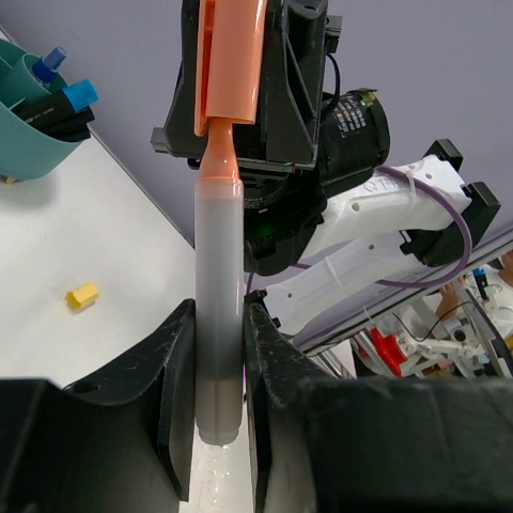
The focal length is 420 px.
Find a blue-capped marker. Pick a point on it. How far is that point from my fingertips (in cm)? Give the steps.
Where the fingertips would meet: at (221, 308), depth ≈ 14.9 cm
Blue-capped marker: at (46, 66), depth ≈ 45.8 cm
Ahead = object depth − fingertip depth = 45.8 − 14.9 = 30.9 cm
Right of the fingertips ≈ -20.6 cm
Down from the fingertips ≈ -23.3 cm
Distance = √(ahead² + right² + down²) = √(30.9² + (-20.6)² + (-23.3)²) = 43.8 cm
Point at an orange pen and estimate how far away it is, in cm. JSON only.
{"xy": [231, 24], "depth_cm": 11.2}
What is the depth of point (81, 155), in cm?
67.5
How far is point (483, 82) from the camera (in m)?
0.677
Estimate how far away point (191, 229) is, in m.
0.865
